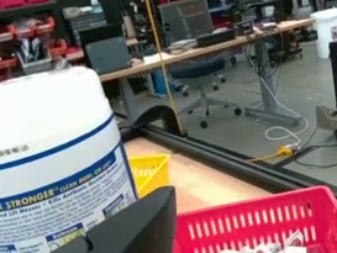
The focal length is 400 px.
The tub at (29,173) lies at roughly 0.20 metres from the camera.
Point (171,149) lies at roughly 0.74 metres from the camera.
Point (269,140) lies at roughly 2.74 metres from the camera.
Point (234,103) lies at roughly 3.67 metres from the camera.
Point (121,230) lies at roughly 0.08 metres from the camera.
